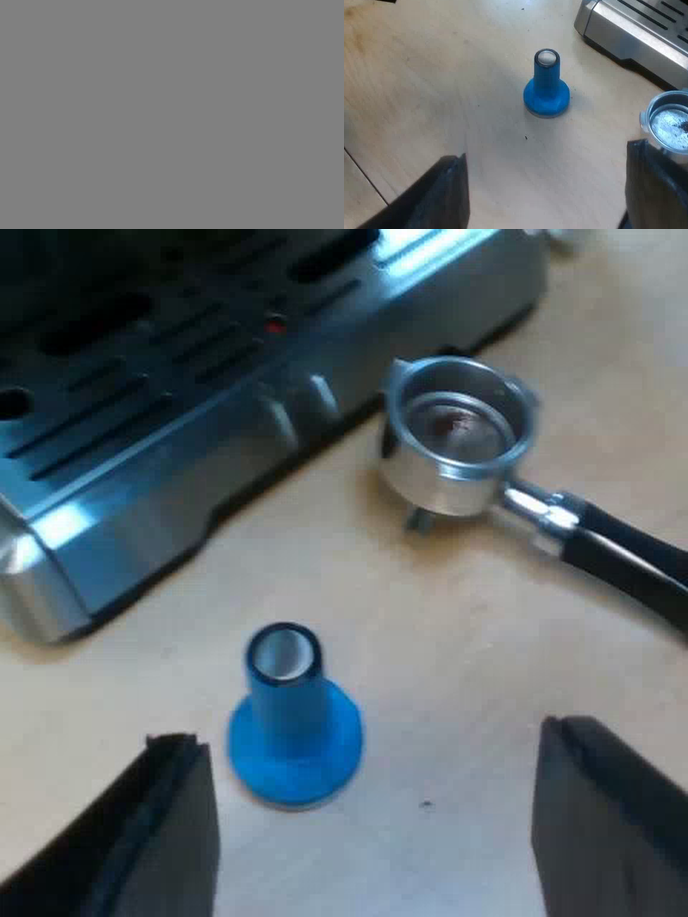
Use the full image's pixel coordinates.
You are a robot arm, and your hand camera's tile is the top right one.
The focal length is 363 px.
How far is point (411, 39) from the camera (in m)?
0.452
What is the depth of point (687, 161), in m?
0.314
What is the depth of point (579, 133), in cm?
37.9
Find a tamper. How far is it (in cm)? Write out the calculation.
Pixel: (546, 89)
Endpoints: (528, 83), (565, 83)
Size in pixels = 565 - 528 = 37 px
Actual size ≈ 4.0 cm
Depth = focal length × actual size / size in pixels = 363 × 4.0 / 37 = 39.2 cm
